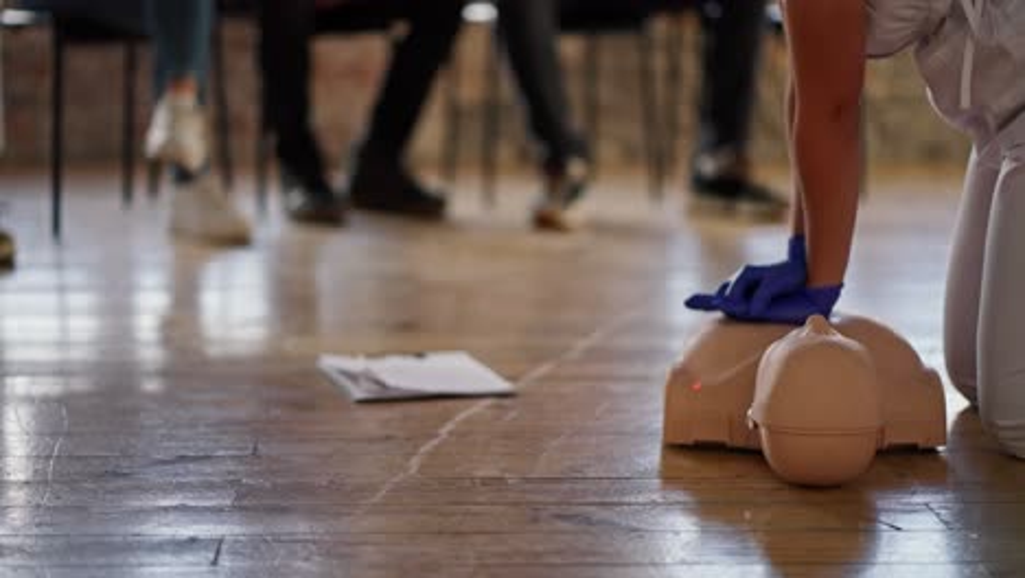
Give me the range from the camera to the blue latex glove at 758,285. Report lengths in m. The blue latex glove at 758,285 sits about 3.24 metres away.
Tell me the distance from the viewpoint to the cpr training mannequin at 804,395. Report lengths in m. 2.94 metres, roughly.
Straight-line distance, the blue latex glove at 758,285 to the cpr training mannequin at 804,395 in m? Looks like 0.33 metres.
